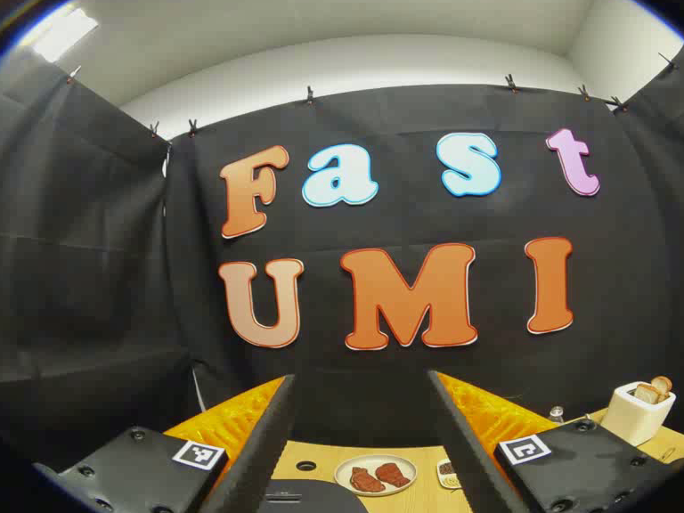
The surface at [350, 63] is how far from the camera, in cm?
127.3 cm.

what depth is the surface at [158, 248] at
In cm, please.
About 97.4 cm.

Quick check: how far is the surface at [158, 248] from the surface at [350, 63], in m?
Looks like 1.464 m.

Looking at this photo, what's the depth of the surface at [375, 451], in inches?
Looks like 24.7 in.

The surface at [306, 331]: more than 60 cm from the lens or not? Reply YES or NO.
YES

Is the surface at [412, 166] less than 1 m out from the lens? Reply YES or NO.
YES

